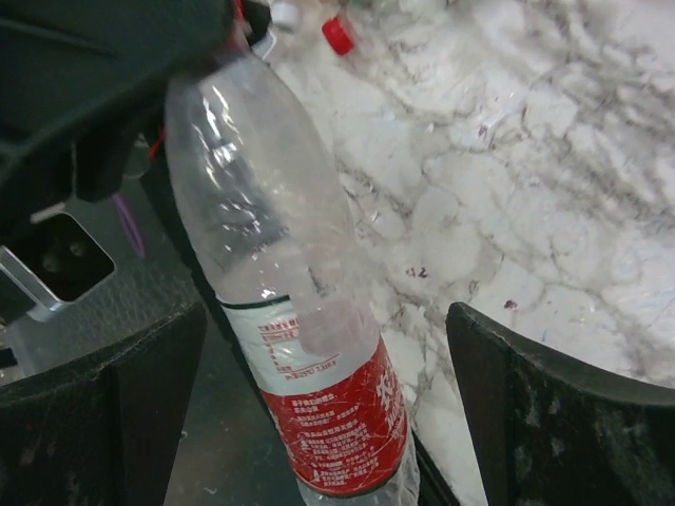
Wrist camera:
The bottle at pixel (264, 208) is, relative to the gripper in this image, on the left.
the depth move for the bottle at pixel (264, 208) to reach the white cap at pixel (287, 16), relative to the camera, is farther
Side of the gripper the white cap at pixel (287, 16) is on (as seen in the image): left
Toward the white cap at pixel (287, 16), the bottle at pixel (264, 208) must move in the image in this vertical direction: up.
